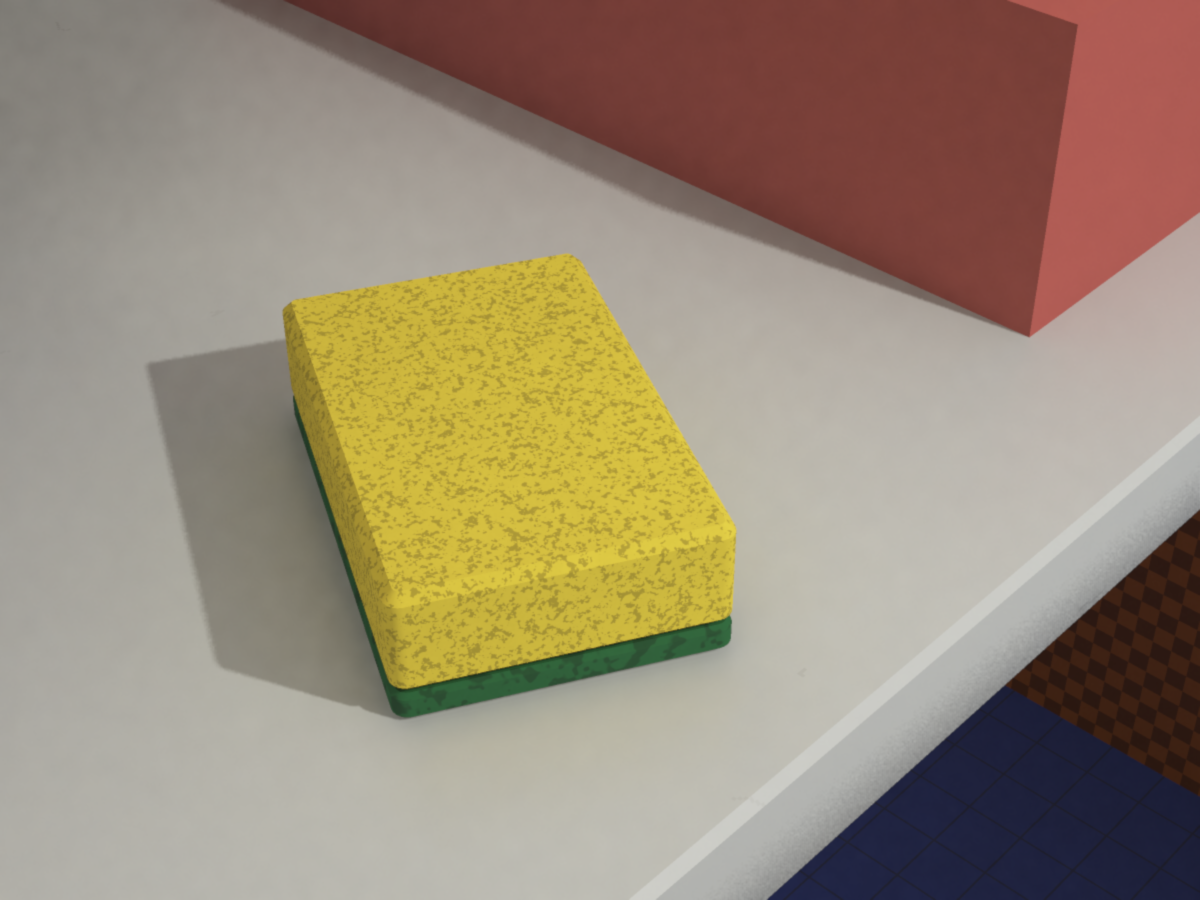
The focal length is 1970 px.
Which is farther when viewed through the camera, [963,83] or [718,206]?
[718,206]

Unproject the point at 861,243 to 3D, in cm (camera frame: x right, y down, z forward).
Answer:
(6.1, -4.8, 46.0)

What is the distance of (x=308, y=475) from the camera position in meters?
0.399

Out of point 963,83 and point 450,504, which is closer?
point 450,504

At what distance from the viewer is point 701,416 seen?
0.414 meters

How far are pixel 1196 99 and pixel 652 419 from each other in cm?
16.9

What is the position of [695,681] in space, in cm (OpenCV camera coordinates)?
(1.7, 4.1, 35.1)

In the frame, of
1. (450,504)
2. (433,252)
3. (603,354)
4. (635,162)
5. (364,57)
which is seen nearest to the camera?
(450,504)

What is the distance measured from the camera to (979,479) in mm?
397

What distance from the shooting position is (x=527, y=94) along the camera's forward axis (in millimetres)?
520

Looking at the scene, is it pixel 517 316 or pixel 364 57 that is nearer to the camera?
pixel 517 316

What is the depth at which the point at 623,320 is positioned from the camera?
443mm

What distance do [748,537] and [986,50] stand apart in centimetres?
11.6

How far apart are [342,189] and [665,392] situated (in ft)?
0.383

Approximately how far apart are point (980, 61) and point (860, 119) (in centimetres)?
3.8

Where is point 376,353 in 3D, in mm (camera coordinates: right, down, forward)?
(-43, -19, 383)

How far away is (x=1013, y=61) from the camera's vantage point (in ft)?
1.333

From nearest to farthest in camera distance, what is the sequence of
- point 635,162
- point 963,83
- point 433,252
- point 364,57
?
point 963,83 < point 433,252 < point 635,162 < point 364,57

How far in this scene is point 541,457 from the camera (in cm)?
35.6

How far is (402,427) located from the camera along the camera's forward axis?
364 mm

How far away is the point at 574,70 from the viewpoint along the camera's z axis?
502 millimetres

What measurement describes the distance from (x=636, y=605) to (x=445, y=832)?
52 millimetres

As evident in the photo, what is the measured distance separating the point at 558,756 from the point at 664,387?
110mm
